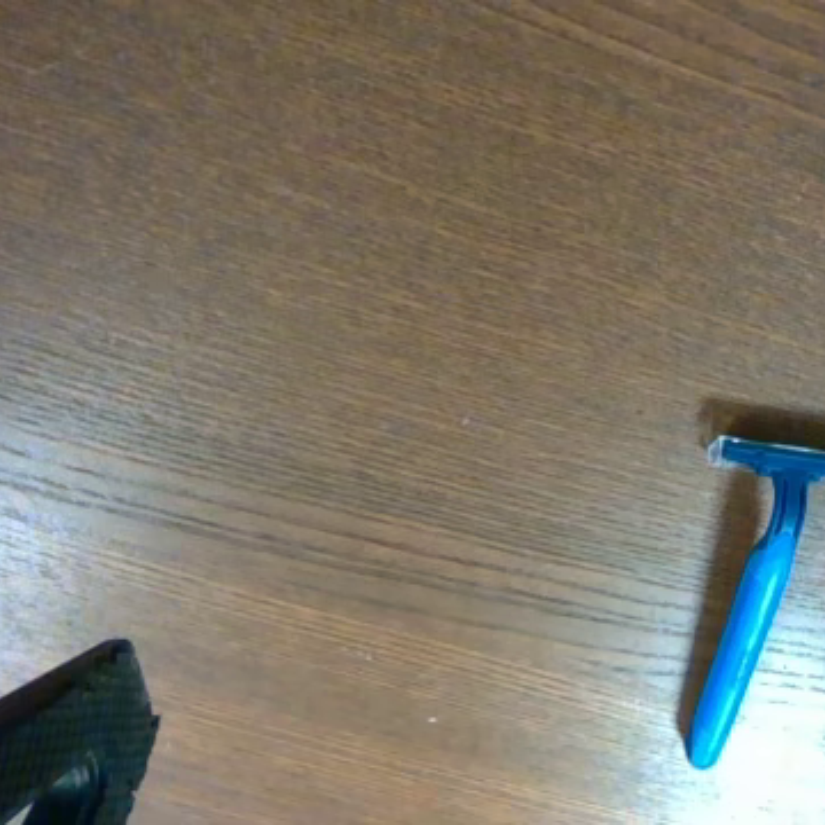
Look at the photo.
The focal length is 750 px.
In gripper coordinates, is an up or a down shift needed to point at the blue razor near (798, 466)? down
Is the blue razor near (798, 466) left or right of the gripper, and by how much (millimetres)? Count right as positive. 79
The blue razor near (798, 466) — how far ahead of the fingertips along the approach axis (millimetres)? 107
